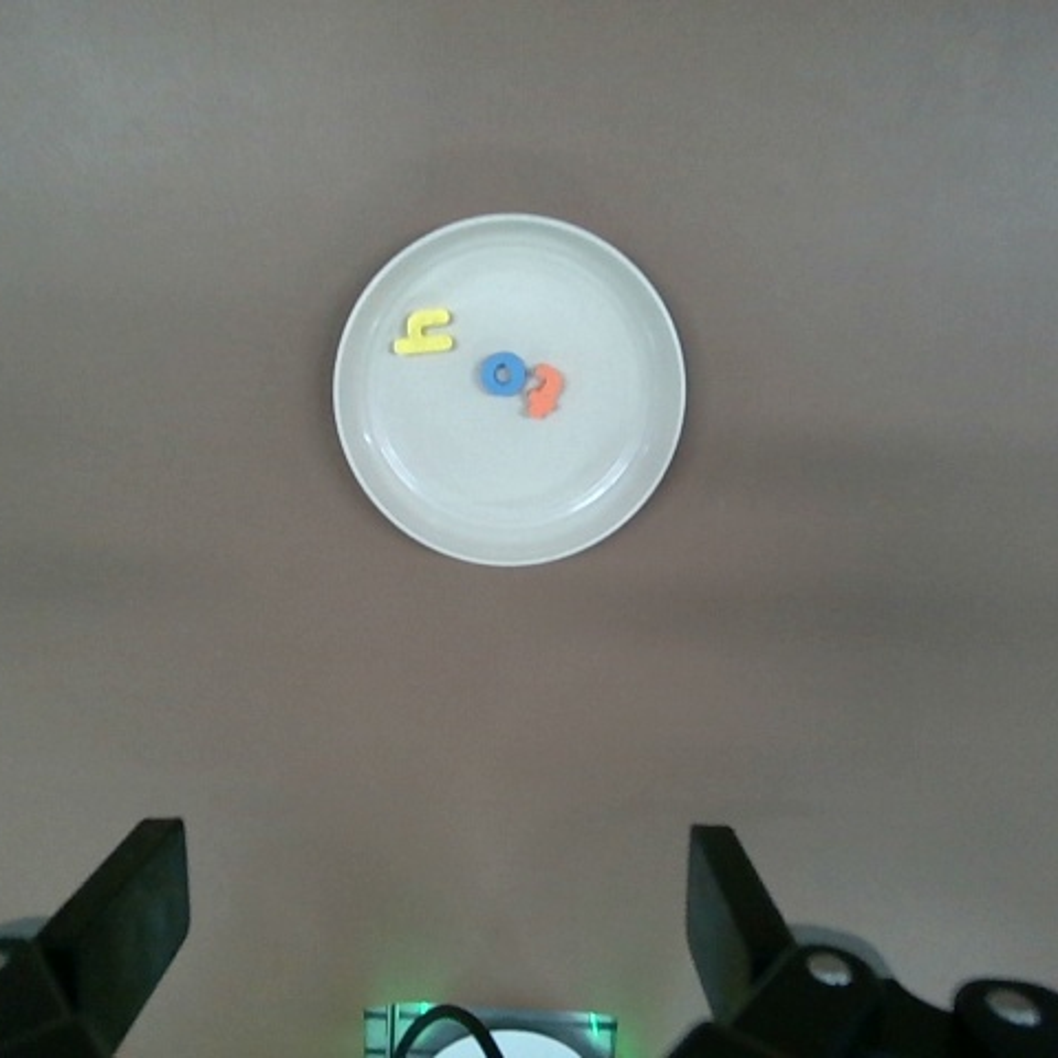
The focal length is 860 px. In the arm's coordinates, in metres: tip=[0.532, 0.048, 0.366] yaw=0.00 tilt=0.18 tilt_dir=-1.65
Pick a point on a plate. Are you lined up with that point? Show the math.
Plate: pixel (492, 483)
Where the gripper would land: (484, 455)
Offset right in the image ≈ 0.005 m
Offset up in the image ≈ -0.017 m
Image right, in the arm's axes = (cos(yaw), sin(yaw)) = (cos(0.00), sin(0.00)) = (1.000, 0.000)
Image up, in the arm's axes = (-sin(yaw), cos(yaw)) = (0.000, 1.000)
Move = offset right × image right + offset up × image up = 0.005 × (1.000, 0.000) + (-0.017) × (0.000, 1.000) = (0.005, -0.017) m
Target = tip + move = (0.532, 0.048) + (0.005, -0.017) = (0.537, 0.031) m
Distance to move = √(0.005² + (-0.017)²) = 0.018 m
Lined up (within 0.02 m)? 0.018 < 0.02, so yes
